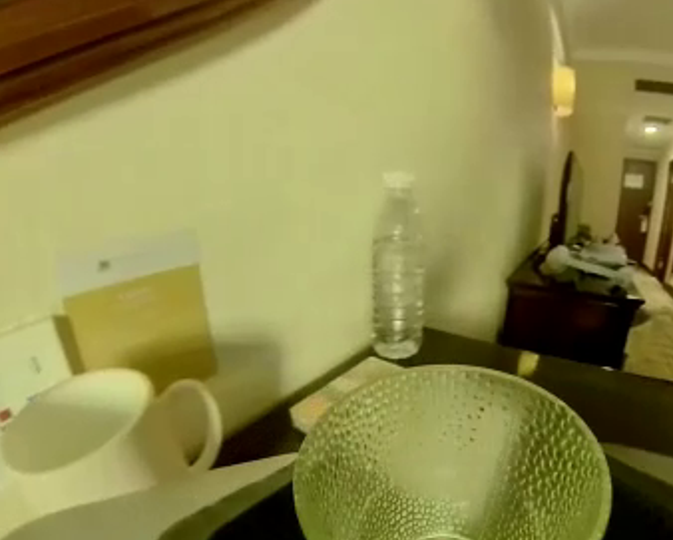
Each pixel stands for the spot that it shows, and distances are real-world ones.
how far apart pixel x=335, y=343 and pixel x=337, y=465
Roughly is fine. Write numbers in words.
Two hundred seventy-four millimetres
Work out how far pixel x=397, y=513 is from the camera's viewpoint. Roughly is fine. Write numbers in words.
Ninety-two millimetres
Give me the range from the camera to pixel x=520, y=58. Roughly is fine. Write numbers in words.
Eight hundred forty-one millimetres
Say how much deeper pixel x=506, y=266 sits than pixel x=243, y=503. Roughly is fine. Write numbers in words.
Eight hundred ninety-nine millimetres
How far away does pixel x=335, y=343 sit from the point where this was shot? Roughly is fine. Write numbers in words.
Three hundred sixty-eight millimetres
